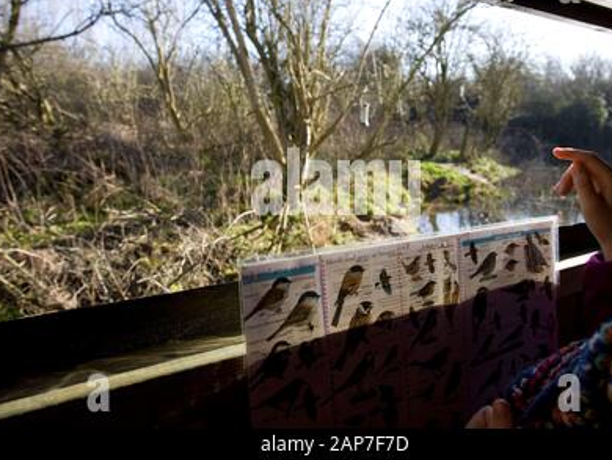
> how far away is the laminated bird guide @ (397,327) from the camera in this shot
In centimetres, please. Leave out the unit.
60.5
